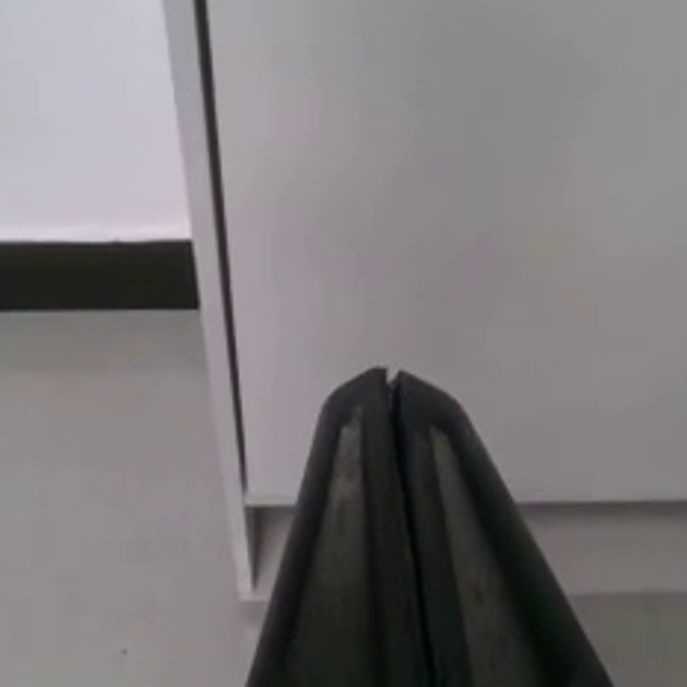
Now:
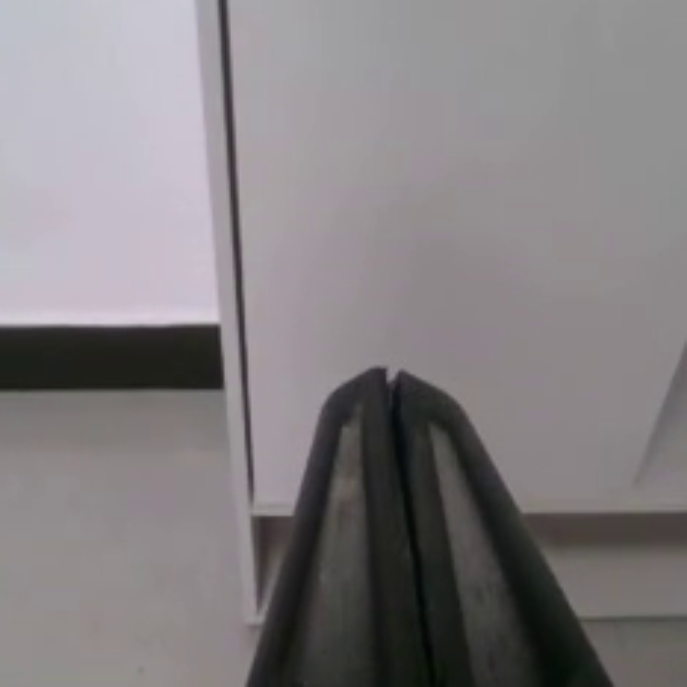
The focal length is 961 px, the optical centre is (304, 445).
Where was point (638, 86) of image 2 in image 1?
out of view
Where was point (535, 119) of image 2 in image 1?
[627, 68]
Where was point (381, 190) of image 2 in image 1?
[412, 157]
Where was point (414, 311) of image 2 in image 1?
[446, 297]
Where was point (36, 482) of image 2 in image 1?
[1, 425]
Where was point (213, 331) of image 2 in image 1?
[200, 249]
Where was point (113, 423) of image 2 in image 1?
[87, 353]
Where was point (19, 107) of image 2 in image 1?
out of view
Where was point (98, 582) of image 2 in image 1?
[73, 547]
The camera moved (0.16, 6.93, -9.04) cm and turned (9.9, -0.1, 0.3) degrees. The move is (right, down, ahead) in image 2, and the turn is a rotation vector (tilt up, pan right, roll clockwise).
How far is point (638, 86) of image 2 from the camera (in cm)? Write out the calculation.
Match in image 1: out of view, so can't triangulate
Depth ≈ 37.2 cm
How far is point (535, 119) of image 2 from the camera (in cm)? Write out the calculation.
Match in image 1: (627, 68)
Lens distortion: small
Corrected for the turn = (627, 68) rotated by (-9.9, 0.1, -0.3) degrees = (611, 247)
Disparity in y = 247 − 119 = 128 px
Pixels from centre = 247 − 445 = -198 px
Depth = (focal length × move down − pixels from centre × move ahead) ÷ disparity = (961 × 6.93 − (-198) × (-9.04)) ÷ 128 = (6659.73 − 1789.92) ÷ 128 = 4869.81 ÷ 128 = 38.0 cm
